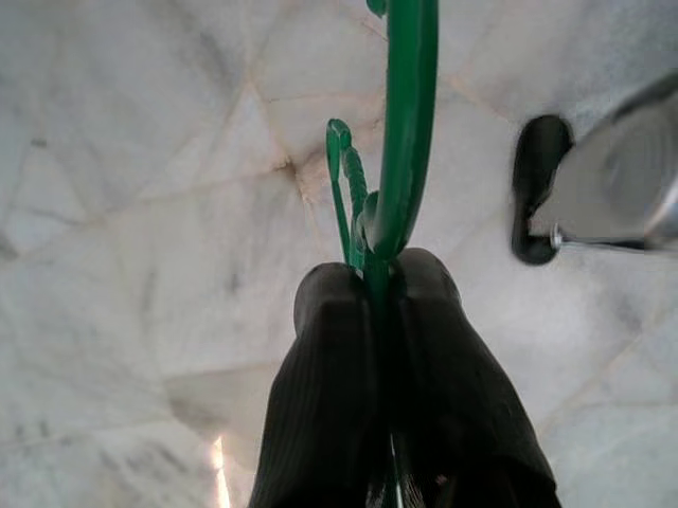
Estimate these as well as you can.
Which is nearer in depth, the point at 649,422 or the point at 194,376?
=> The point at 649,422.
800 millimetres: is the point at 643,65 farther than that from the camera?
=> No.
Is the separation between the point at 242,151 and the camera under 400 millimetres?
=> No.
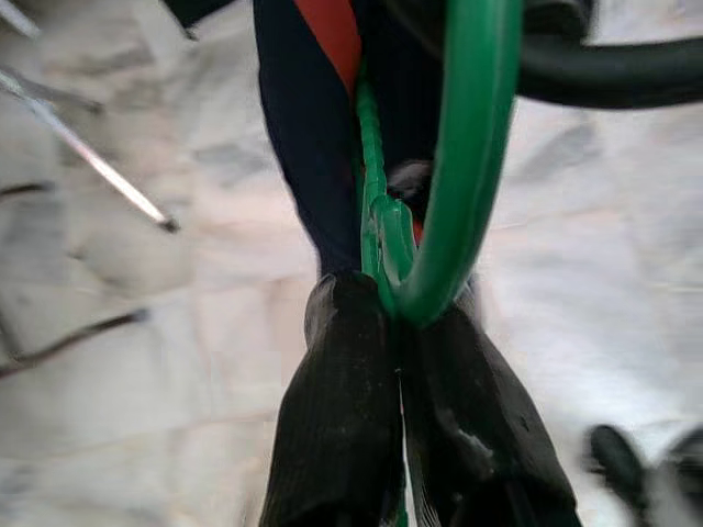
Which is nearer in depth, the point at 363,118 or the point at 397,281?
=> The point at 397,281.
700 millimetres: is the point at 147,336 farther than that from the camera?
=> Yes.
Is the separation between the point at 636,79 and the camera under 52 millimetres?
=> No.
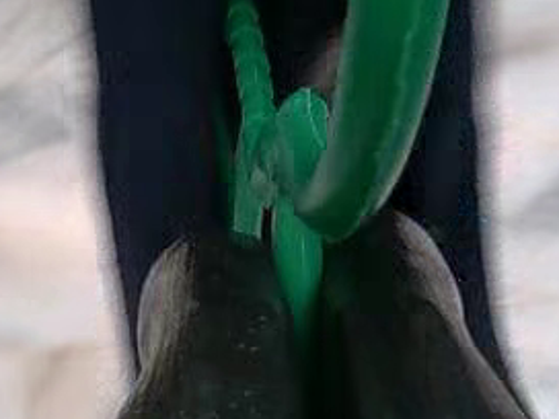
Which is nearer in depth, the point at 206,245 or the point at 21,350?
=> The point at 206,245.
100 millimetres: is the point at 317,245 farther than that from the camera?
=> No.
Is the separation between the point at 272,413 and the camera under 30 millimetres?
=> No.
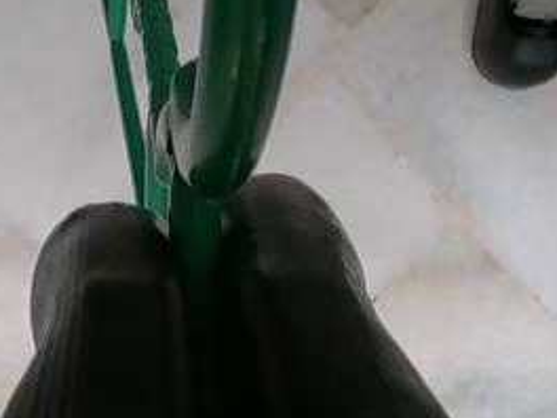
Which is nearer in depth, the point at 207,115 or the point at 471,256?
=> The point at 207,115.
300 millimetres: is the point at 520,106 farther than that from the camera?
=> Yes.
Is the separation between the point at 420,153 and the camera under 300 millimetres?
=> No.
